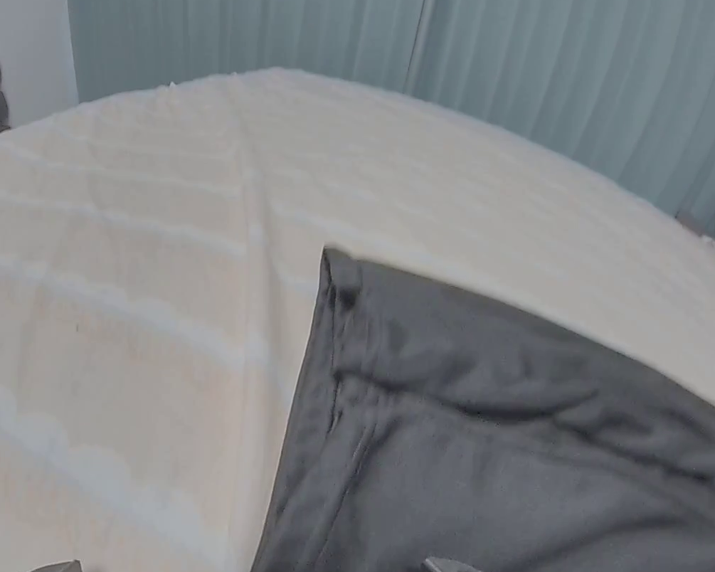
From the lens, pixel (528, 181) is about 0.610 m away.
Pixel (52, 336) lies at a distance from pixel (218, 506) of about 0.111 m.
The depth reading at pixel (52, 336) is 0.128 m.
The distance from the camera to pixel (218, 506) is 0.098 m.
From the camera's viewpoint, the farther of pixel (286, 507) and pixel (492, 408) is pixel (492, 408).
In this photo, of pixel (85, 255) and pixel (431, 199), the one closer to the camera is pixel (85, 255).
